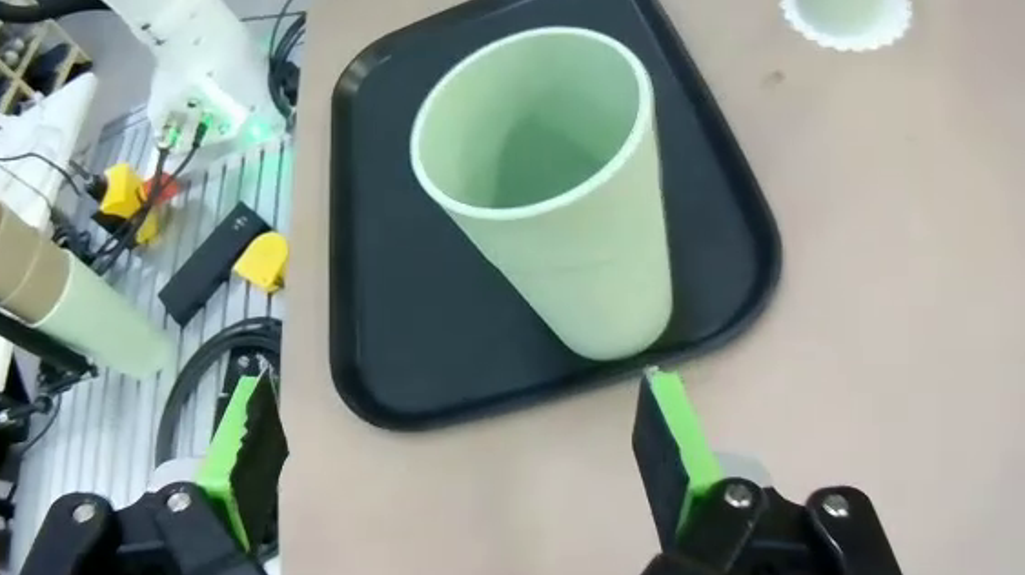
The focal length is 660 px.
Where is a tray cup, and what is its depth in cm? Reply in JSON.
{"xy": [559, 210], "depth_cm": 20.2}
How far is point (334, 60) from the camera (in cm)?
57.9
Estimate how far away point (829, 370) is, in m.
0.277
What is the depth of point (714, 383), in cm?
29.9
